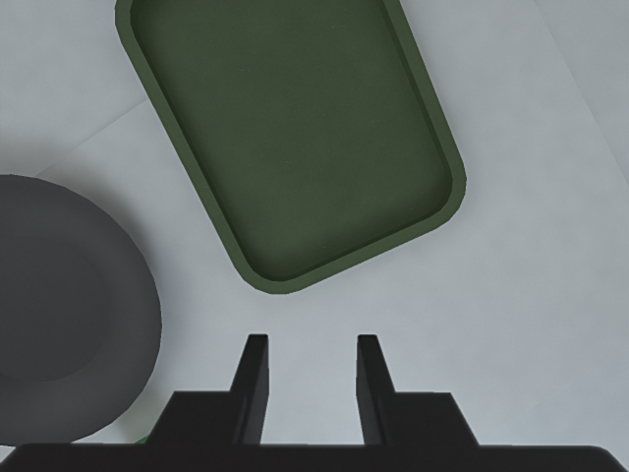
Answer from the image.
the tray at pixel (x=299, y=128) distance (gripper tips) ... 13.2 cm
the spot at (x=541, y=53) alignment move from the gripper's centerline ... right: 12.1 cm; up: 11.8 cm
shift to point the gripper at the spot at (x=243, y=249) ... left: 3.8 cm; up: 1.5 cm
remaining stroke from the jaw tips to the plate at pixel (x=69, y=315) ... 9.7 cm
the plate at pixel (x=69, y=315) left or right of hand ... left
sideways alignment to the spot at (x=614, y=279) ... right: 17.5 cm
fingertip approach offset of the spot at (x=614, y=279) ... 10.9 cm
